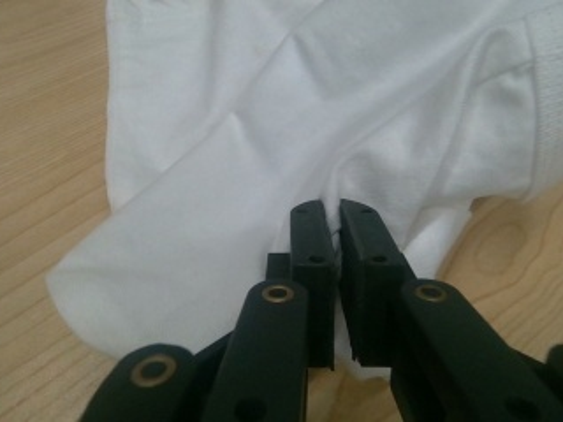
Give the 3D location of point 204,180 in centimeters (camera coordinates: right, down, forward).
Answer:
(-2.7, -1.1, 13.4)

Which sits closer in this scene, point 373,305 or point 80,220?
point 373,305

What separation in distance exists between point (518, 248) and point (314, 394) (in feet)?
0.284

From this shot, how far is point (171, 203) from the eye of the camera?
12.8 cm

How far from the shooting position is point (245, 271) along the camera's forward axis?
11.3cm

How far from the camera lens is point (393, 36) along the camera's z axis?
15.0 cm

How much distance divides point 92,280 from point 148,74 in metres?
0.104

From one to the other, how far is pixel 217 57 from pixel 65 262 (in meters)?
0.109

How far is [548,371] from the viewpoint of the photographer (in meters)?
0.056

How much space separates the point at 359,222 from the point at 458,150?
0.038 meters

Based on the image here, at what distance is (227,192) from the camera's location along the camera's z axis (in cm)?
13.0

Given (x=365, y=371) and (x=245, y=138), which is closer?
(x=365, y=371)

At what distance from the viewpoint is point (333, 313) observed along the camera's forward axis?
0.080 metres

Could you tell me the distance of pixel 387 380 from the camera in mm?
111

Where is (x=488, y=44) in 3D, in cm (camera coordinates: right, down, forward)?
(5.6, -4.5, 10.1)

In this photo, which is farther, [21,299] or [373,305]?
[21,299]

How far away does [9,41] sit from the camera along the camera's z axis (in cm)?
19.8
